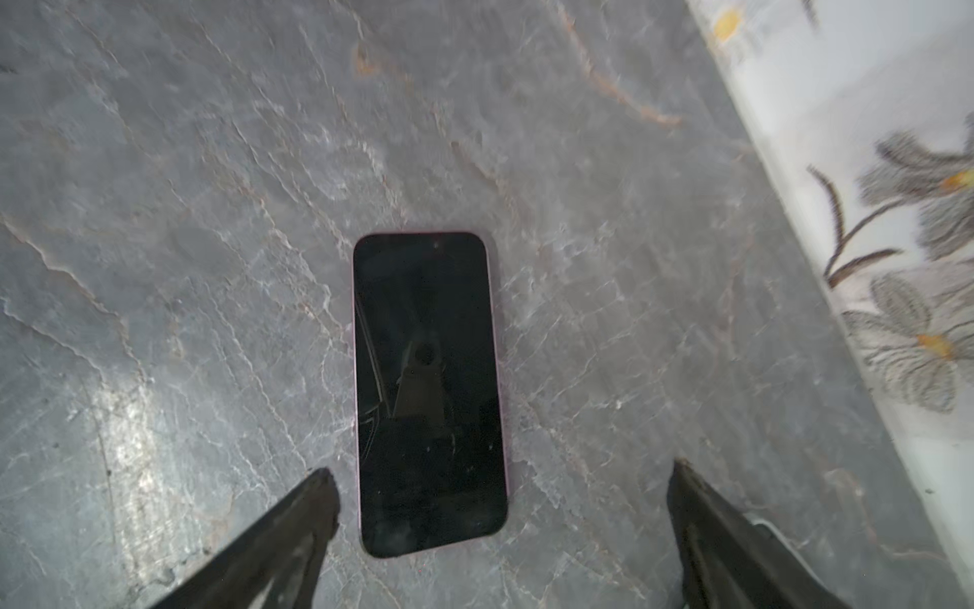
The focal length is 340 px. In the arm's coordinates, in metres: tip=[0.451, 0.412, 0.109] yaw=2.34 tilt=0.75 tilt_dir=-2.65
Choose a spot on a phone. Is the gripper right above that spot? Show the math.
Phone: at (426, 390)
Where the gripper would land: (455, 441)
Gap right in the picture ≈ -0.015 m
Gap up in the picture ≈ 0.024 m
Picture right, in the arm's axes = (cos(yaw), sin(yaw)) = (cos(2.34), sin(2.34)) = (-0.696, 0.718)
Picture up, in the arm's axes = (-sin(yaw), cos(yaw)) = (-0.718, -0.696)
Move = gap right × picture right + gap up × picture up = -0.015 × (-0.696, 0.718) + 0.024 × (-0.718, -0.696) = (-0.007, -0.027) m
New position = tip + move = (0.451, 0.412) + (-0.007, -0.027) = (0.444, 0.385) m
Length of the move = √((-0.007)² + (-0.027)²) = 0.028 m
Lined up (within 0.02 m)? 0.028 ≥ 0.02, so no
